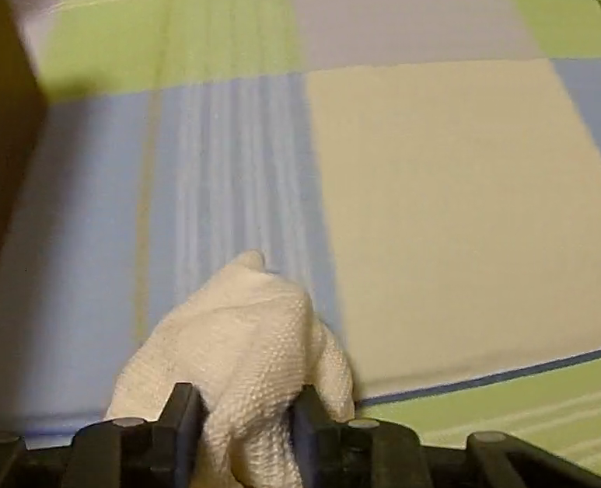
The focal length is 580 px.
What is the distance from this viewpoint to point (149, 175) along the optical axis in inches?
9.80

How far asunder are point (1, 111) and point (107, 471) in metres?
0.192

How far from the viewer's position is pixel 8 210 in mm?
233

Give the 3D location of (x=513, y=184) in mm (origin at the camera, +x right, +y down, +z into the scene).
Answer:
(96, -27, 249)

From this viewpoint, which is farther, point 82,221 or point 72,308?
point 82,221

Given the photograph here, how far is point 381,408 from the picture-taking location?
0.192 metres

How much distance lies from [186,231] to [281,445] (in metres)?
0.122

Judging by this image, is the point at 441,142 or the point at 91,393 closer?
the point at 91,393

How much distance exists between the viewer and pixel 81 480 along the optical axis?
7.7 cm

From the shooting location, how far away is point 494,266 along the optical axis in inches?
8.84

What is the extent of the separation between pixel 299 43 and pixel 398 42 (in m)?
0.054

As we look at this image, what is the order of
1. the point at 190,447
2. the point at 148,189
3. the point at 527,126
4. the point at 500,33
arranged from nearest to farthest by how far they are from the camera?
the point at 190,447, the point at 148,189, the point at 527,126, the point at 500,33

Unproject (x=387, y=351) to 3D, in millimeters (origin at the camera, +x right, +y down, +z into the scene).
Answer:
(32, 38, 204)

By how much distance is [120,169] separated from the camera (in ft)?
0.821

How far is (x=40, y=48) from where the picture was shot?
305 mm

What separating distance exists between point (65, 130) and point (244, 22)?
0.120 m

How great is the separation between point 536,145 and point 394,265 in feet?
0.338

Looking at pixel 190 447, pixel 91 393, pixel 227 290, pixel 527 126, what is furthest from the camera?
pixel 527 126

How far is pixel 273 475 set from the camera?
0.128m

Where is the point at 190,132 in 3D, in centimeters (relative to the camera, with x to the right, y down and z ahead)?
(-5.0, -5.2, 26.3)

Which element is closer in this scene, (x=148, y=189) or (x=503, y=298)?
(x=503, y=298)

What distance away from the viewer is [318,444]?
107mm

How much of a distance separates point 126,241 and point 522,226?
0.166 m
